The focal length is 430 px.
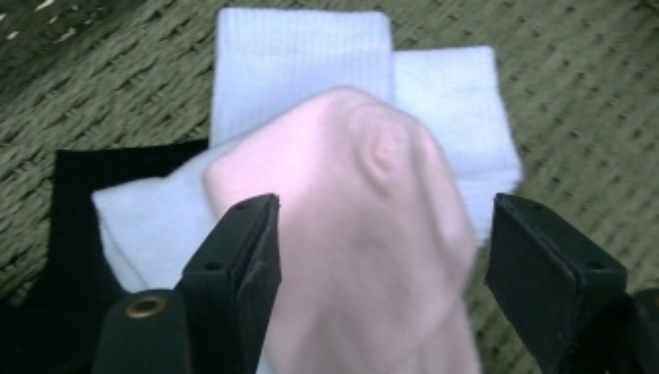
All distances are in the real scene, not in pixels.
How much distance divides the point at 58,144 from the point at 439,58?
153 millimetres

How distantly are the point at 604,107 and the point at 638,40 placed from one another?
4.5 centimetres

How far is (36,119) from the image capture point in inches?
6.38

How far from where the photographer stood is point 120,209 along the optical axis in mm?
137

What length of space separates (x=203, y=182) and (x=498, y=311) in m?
0.125

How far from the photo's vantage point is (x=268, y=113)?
0.164 metres

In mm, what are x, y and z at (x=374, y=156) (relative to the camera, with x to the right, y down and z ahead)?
(13, -9, 125)

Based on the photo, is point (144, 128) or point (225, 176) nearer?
point (225, 176)

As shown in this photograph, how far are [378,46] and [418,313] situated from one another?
0.354 ft

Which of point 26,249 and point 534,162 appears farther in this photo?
point 534,162

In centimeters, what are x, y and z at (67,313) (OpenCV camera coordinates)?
(-7.7, 3.7, 12.6)

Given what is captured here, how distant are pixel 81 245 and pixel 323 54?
0.364ft

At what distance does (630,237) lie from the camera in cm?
18.6

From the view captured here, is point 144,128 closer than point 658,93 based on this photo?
Yes

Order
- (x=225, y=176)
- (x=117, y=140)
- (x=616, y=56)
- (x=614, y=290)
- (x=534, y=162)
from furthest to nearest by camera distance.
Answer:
(x=616, y=56)
(x=534, y=162)
(x=117, y=140)
(x=225, y=176)
(x=614, y=290)

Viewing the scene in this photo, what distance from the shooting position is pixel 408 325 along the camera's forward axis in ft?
0.368

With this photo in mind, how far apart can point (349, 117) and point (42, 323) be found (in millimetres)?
109

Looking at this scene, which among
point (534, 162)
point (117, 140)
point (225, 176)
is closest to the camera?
point (225, 176)

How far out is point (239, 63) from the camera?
6.67 inches

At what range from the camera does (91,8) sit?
0.172m

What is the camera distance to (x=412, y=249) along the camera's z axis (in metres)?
0.117

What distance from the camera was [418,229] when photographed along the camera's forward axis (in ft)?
0.388

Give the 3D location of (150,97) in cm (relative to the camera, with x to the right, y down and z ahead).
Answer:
(-7.0, -3.5, 17.0)
